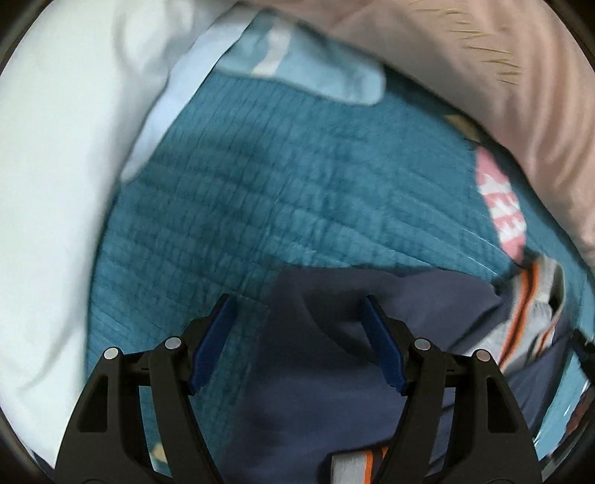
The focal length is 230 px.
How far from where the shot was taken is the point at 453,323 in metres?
0.102

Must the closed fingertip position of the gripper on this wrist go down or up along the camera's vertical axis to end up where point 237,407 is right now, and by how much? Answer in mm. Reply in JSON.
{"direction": "down", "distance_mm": 58}

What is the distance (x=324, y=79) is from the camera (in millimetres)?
116

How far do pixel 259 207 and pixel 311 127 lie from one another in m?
0.054

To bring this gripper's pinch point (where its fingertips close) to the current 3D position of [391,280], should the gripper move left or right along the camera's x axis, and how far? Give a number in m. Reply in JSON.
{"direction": "right", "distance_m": 0.048}

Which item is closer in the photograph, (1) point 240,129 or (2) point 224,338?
(2) point 224,338

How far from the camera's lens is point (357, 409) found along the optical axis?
9.7 cm

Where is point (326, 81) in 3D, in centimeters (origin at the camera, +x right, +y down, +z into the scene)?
(1.8, -9.8, 11.6)

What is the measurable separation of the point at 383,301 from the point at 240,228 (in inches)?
3.16

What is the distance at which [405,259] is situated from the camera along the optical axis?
0.367 feet

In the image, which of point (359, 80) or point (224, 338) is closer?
point (224, 338)

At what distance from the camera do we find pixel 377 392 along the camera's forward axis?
9.8 cm

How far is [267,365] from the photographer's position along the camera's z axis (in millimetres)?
103

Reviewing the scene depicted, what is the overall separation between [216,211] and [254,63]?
10.3cm

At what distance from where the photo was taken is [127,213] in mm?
105

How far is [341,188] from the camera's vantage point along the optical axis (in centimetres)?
11.4

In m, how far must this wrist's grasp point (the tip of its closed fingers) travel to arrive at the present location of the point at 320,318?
0.027

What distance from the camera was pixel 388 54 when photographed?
9.3 cm

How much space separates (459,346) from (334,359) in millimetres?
79

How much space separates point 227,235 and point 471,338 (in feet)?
0.504

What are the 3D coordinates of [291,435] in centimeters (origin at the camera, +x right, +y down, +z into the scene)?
(-0.4, 11.2, 9.5)

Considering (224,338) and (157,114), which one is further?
(157,114)

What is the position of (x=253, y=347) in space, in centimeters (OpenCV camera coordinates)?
(-2.2, 5.4, 10.4)

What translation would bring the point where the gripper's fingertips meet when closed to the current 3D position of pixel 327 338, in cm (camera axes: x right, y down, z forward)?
(1.5, 1.3, -2.7)

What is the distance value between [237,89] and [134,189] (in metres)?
0.088
